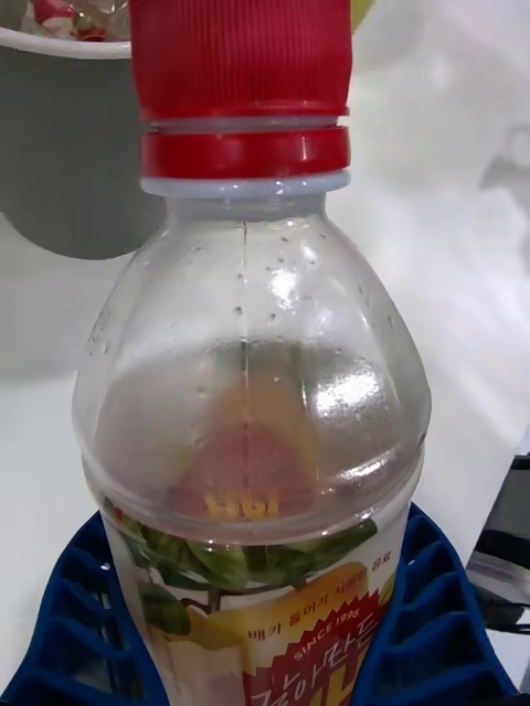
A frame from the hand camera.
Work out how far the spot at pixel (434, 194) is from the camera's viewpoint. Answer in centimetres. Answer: approx. 53 cm
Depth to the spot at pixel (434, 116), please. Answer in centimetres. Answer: approx. 57 cm
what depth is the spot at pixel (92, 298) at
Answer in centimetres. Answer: approx. 37 cm
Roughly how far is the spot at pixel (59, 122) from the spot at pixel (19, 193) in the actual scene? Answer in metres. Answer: approx. 0.09 m
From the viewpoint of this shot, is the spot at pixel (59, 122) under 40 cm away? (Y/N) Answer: Y
